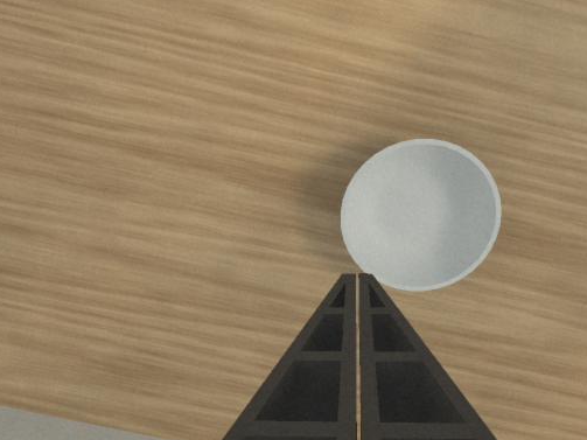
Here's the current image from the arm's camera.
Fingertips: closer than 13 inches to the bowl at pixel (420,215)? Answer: yes
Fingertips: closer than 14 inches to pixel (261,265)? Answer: yes
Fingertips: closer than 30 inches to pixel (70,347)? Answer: yes
